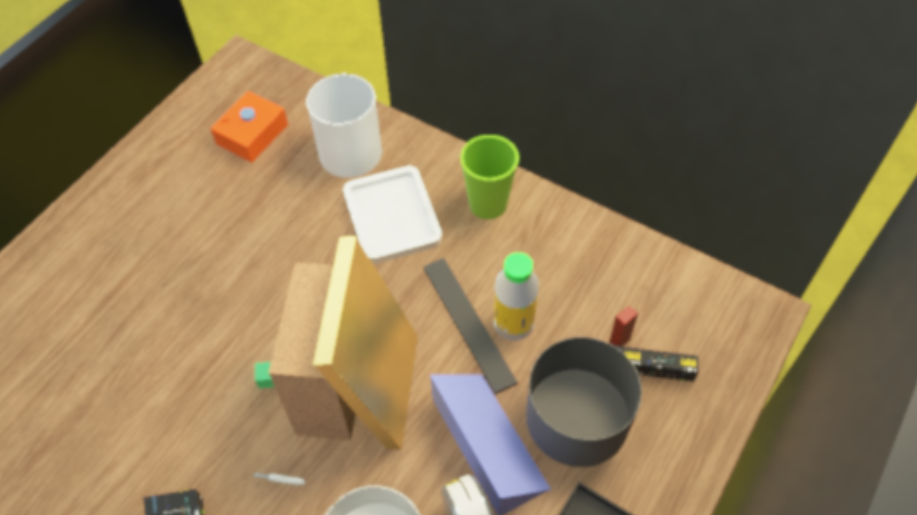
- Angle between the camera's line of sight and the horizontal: 57°
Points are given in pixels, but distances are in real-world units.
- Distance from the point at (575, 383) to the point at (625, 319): 93 millimeters
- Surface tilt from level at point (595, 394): 0°
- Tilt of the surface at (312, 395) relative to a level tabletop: 90°
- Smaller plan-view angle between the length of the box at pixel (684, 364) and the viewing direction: 80°
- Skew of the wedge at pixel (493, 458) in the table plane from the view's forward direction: 27°
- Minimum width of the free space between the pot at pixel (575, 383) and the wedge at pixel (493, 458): 11 millimeters
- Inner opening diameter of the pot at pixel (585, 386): 112 millimeters
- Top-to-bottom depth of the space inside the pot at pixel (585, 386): 75 millimeters
